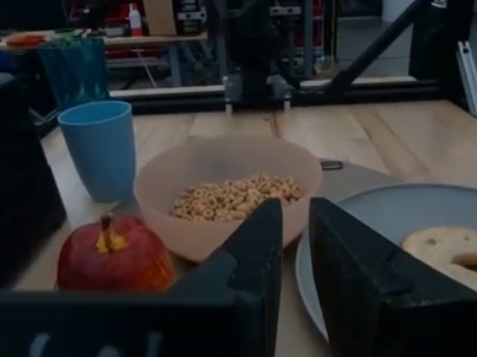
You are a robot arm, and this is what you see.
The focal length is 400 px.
Shift needed to aim at the red apple at 113,258, excluding any forward motion? Answer: 4.1 in to the left and 3.6 in down
In the gripper frame, how far must I translate up or down so I'm aligned with the bagel at 466,254? Answer: 5.3 in down
Quick one: lateral offset from the jaws to the bagel at 466,254? Answer: 6.0 in to the right
